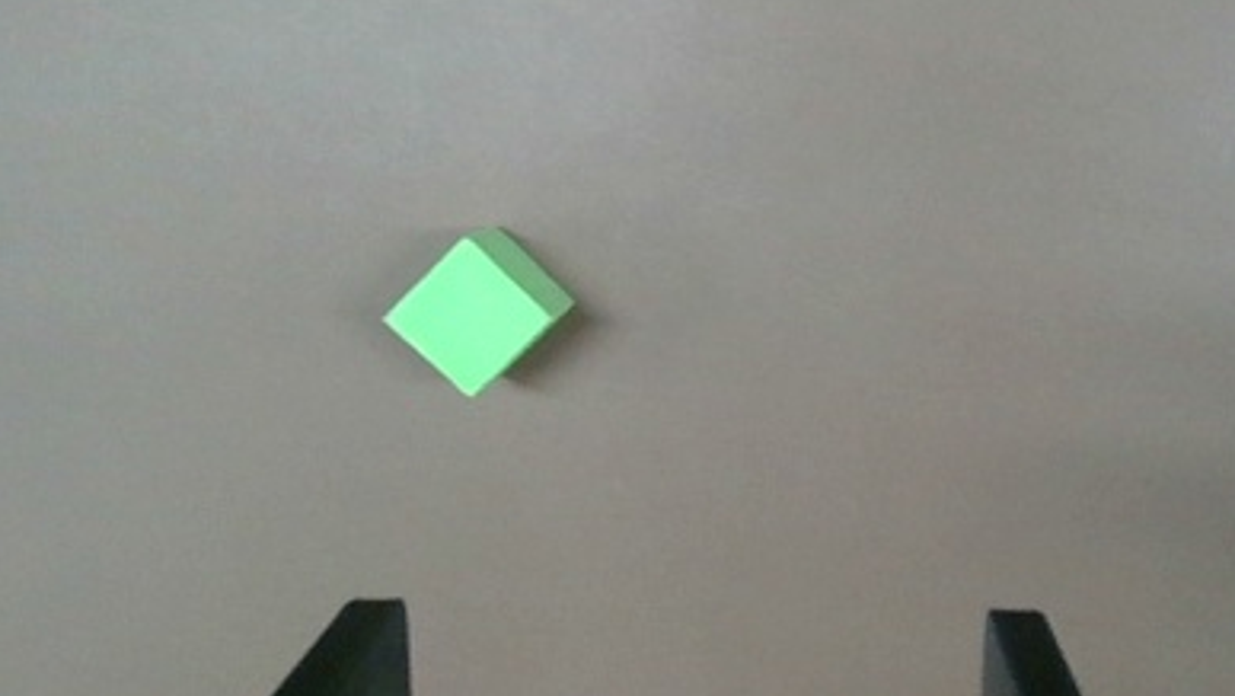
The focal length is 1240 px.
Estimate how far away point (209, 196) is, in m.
0.680
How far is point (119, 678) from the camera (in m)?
0.701
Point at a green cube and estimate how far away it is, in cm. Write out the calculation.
Position in the image: (483, 308)
Edge pixels: (431, 358), (530, 259)
Size in pixels = √((530 − 431)² + (358 − 259)²) = 140 px
True size ≈ 7.2 cm
Distance = focal length × true size ÷ size in pixels = 1240 × 7.2 ÷ 140 = 63.8 cm
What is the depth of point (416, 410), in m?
0.683
